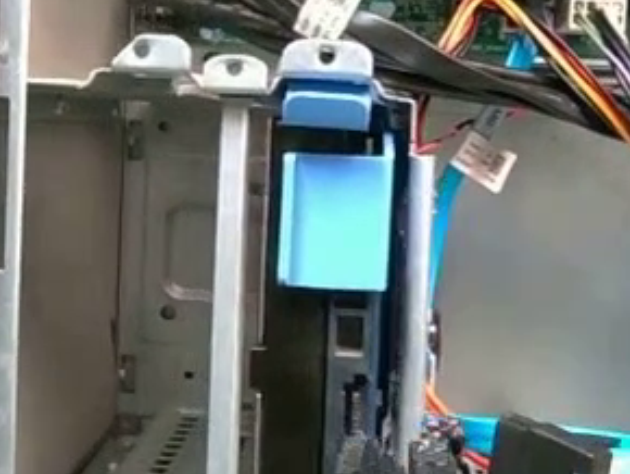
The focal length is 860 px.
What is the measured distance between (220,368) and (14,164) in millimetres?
56

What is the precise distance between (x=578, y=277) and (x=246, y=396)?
185 millimetres

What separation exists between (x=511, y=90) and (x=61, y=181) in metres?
0.13

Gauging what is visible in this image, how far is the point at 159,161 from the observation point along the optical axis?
1.057 feet

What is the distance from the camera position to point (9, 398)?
165mm

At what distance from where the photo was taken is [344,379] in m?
0.18

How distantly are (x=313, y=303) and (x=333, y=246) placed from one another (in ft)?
0.04

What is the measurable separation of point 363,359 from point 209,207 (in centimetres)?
15.9

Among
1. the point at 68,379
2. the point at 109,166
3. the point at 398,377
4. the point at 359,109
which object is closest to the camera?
the point at 359,109

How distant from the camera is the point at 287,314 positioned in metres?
0.17

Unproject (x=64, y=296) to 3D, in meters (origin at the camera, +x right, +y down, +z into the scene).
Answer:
(-0.074, 0.017, 0.260)

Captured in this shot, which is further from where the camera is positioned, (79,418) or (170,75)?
(79,418)

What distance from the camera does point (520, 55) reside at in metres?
0.26

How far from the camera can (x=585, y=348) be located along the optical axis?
0.33 metres

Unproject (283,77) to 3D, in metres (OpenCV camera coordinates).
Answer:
(-0.006, -0.031, 0.165)

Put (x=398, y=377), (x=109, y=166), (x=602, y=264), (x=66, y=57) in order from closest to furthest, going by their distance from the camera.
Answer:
(x=398, y=377), (x=66, y=57), (x=109, y=166), (x=602, y=264)

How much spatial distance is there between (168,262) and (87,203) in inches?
2.07

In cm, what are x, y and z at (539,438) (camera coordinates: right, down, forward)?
(5.1, 4.5, 20.0)

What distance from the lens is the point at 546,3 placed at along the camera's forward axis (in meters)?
0.28

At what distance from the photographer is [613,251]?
1.060 ft

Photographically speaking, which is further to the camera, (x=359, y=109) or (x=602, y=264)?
(x=602, y=264)

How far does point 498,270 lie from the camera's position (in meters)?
0.33

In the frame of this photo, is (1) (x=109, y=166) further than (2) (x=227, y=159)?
Yes
